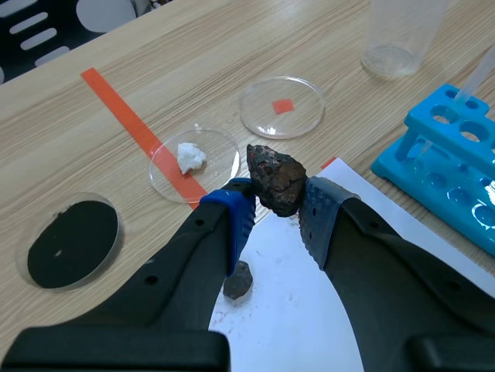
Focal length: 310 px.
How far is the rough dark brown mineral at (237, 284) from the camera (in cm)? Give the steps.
Real size ≈ 2.6 cm
Endpoints: (229, 297), (248, 267)
Apparent size = √((248 - 229)² + (297 - 267)²) = 36 px
Depth = focal length × real size / apparent size = 310 × 2.6 / 36 = 22.4 cm
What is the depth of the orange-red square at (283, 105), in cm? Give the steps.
Real size ≈ 2.1 cm
Endpoints: (274, 108), (292, 104)
Apparent size = √((292 - 274)² + (108 - 104)²) = 18 px
Depth = focal length × real size / apparent size = 310 × 2.1 / 18 = 36.2 cm
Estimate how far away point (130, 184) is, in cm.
29.6
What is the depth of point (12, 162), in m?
0.32
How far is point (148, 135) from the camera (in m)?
0.33
